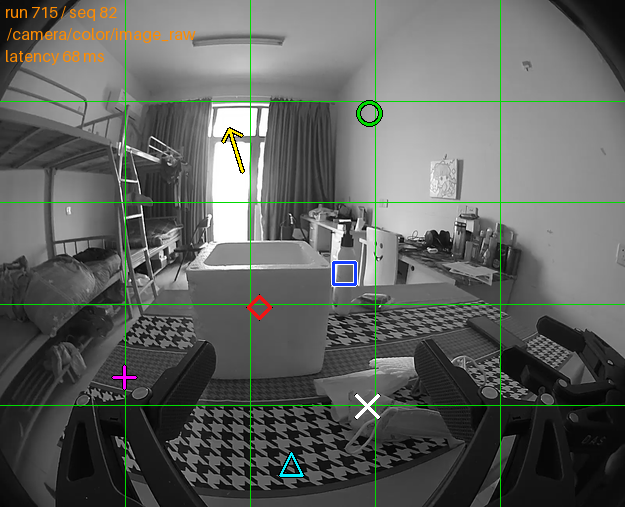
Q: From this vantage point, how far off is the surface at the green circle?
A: 247.4 cm.
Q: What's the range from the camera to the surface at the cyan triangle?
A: 18.1 cm.
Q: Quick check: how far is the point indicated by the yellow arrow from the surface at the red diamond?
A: 414.1 cm.
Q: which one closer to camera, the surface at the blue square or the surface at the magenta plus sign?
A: The surface at the magenta plus sign.
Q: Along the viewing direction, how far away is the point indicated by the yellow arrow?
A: 334.5 cm.
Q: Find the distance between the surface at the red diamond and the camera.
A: 27.3 cm.
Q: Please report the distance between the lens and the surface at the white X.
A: 23.1 cm.
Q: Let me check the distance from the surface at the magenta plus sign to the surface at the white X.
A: 33.9 cm.
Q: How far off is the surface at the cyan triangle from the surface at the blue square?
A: 37.7 cm.
